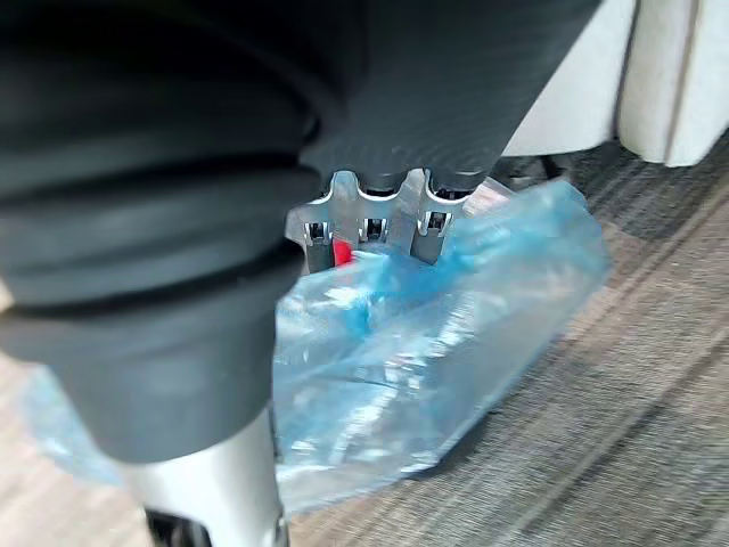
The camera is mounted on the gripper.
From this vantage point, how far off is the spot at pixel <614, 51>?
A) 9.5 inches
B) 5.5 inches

A

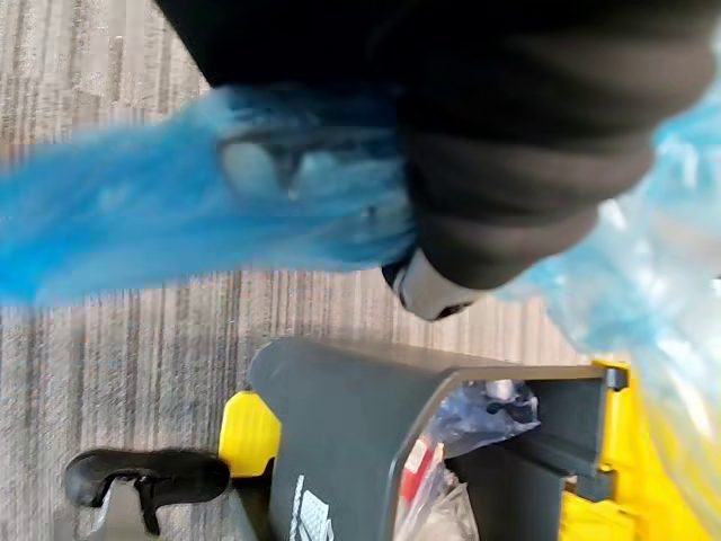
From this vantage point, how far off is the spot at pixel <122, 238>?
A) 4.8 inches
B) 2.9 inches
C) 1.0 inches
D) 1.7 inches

A

